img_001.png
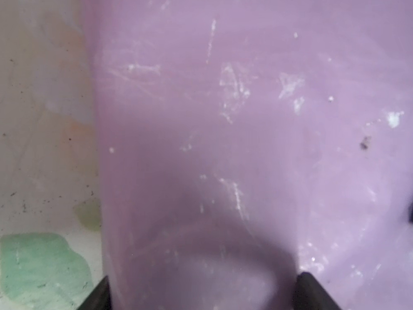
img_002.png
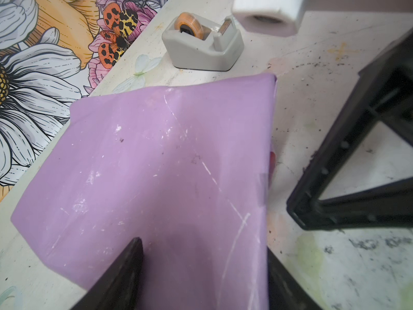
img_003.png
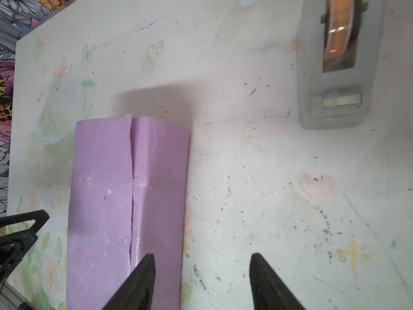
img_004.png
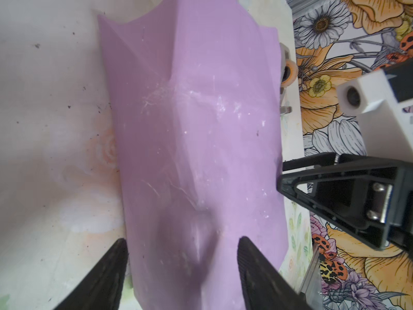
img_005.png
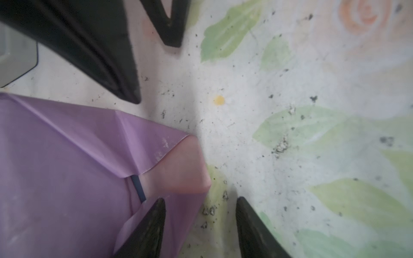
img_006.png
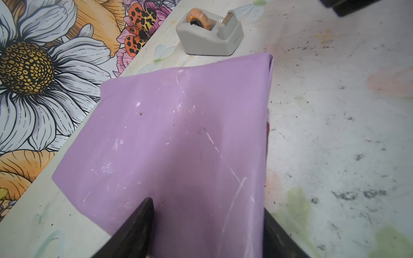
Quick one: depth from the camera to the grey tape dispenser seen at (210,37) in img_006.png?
24.3 cm
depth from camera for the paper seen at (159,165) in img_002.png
11.6 cm
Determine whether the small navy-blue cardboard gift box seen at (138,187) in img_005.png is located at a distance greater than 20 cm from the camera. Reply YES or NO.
NO
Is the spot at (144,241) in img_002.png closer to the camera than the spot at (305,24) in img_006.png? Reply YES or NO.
YES
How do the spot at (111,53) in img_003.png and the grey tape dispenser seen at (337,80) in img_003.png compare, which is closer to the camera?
the grey tape dispenser seen at (337,80) in img_003.png
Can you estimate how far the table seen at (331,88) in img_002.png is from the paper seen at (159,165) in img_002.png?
18.3 cm
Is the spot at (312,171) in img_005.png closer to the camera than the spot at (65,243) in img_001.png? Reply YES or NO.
YES
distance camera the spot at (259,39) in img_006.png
23.5 cm
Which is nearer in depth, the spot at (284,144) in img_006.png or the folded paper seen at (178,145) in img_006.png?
the folded paper seen at (178,145) in img_006.png
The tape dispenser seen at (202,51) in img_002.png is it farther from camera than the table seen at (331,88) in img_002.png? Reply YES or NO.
YES
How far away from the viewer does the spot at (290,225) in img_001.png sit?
8.8 cm
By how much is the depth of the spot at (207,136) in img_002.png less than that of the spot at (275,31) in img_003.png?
10.8 cm
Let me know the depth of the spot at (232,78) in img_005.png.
10.6 cm
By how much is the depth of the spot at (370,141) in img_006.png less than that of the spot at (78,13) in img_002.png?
22.2 cm
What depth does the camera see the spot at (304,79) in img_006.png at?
17.3 cm
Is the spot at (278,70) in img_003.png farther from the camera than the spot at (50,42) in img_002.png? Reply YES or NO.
NO
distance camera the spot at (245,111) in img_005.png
10.3 cm
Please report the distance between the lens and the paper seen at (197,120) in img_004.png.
9.3 cm
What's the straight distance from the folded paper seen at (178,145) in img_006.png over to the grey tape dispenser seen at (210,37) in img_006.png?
20.4 cm
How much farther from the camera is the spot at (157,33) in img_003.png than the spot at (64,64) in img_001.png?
16.6 cm
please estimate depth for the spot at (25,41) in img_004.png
9.1 cm
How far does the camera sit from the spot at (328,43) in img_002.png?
20.5 cm
